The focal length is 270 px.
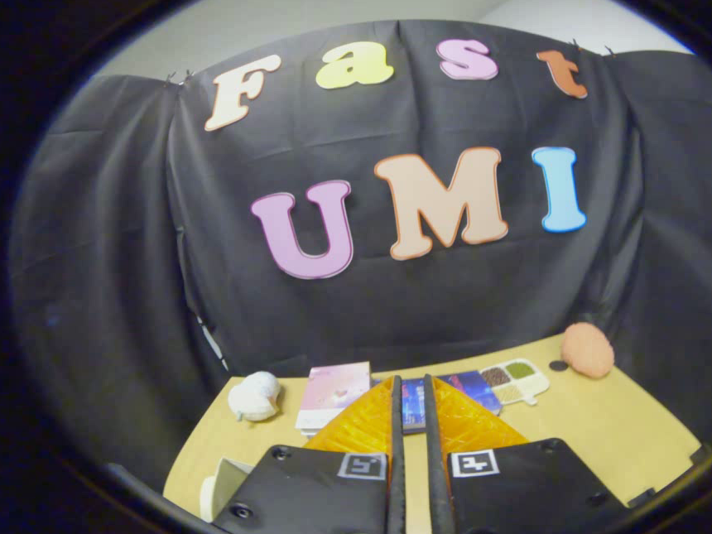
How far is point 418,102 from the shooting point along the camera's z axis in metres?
0.65

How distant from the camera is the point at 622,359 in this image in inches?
24.64

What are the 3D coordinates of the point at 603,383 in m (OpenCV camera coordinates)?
(0.602, 0.343, 0.406)

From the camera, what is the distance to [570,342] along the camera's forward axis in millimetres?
505

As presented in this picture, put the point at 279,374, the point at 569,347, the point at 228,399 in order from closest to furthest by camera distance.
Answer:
the point at 569,347 < the point at 228,399 < the point at 279,374

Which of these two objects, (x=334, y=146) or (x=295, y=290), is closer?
(x=334, y=146)

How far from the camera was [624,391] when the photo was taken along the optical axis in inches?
13.47

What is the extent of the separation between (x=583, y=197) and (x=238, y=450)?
133.2 cm

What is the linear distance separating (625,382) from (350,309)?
2.864 ft

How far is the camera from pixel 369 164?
72.8 cm

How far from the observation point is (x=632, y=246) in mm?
597

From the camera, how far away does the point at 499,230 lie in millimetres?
731

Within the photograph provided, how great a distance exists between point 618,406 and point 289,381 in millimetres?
916

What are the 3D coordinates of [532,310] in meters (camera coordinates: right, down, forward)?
(0.596, 0.171, 0.774)

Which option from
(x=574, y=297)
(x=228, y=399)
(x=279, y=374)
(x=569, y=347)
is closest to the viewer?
(x=569, y=347)

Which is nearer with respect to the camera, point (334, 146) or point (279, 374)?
point (334, 146)

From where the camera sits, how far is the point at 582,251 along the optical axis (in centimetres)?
67.7

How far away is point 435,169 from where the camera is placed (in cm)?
70.6

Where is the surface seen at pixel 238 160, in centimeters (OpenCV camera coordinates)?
(-41.0, -40.0, 78.3)

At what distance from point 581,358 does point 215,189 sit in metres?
1.22

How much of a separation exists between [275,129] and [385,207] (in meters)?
0.46

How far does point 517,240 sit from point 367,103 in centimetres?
66.9

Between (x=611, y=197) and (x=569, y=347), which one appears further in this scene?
(x=611, y=197)
